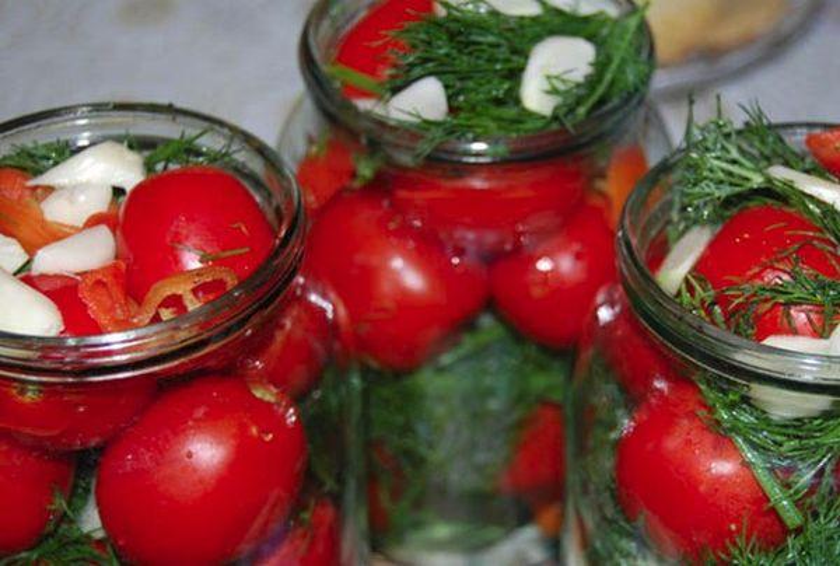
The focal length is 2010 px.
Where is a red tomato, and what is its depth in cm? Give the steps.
Location: (489, 201)
Edges: (394, 203), (581, 196)
Size in pixels = √((581 - 394)² + (203 - 196)²) = 187 px
True size ≈ 4.9 cm
Distance from the camera = focal length × true size / size in pixels = 2010 × 4.9 / 187 = 52.7 cm
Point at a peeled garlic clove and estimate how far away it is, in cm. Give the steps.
Location: (97, 168)
Edges: (27, 182), (142, 161)
Size in pixels = √((142 - 27)² + (182 - 161)²) = 117 px
True size ≈ 2.9 cm
Distance from the camera = focal length × true size / size in pixels = 2010 × 2.9 / 117 = 49.8 cm
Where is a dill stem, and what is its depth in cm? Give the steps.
Location: (770, 485)
Edges: (734, 435), (798, 527)
Size in pixels = √((798 - 734)² + (527 - 435)²) = 112 px
True size ≈ 2.5 cm
Distance from the camera = focal length × true size / size in pixels = 2010 × 2.5 / 112 = 44.9 cm
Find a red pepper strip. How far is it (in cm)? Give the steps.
Location: (182, 289)
Edges: (135, 317), (231, 269)
Size in pixels = √((231 - 135)² + (317 - 269)²) = 107 px
True size ≈ 2.5 cm
Distance from the camera = focal length × true size / size in pixels = 2010 × 2.5 / 107 = 47.0 cm
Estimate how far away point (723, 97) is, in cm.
74.4
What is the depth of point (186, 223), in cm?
47.5
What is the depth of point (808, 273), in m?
0.464
